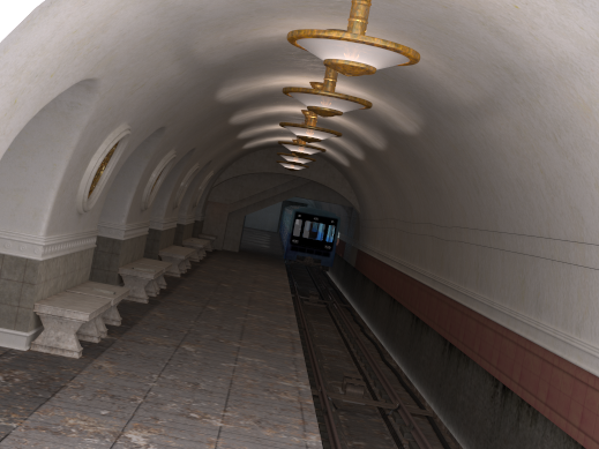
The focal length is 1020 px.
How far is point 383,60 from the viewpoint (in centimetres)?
748

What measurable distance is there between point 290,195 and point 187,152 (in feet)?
52.7

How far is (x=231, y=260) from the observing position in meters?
32.4

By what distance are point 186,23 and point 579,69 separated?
3660mm

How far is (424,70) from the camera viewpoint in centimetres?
1188

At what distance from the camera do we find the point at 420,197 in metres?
20.3

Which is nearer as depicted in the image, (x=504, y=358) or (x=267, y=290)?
(x=504, y=358)

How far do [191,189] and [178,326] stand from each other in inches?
552

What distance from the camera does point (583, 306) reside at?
1034 centimetres

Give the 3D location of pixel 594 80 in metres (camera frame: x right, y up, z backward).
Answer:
(2.24, 1.10, -7.86)

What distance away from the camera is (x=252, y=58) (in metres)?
13.1

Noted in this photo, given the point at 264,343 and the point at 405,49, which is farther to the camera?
the point at 264,343

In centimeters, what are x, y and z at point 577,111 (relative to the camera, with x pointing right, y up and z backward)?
(234, 95, -874)

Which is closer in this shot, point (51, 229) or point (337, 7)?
point (337, 7)

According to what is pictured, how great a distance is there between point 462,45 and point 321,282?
33.9m

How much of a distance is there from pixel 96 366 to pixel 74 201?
2.20 metres

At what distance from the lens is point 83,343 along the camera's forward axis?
11.9 metres

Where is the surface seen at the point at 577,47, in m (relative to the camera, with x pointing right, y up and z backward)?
(2.05, 1.30, -7.63)

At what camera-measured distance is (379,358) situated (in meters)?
23.4

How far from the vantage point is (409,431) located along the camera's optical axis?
15.2 m

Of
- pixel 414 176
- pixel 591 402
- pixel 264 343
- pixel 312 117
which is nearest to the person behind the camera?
pixel 591 402

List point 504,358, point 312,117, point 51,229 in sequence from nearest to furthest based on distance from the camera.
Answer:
point 51,229, point 504,358, point 312,117

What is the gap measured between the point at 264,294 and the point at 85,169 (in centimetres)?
1107
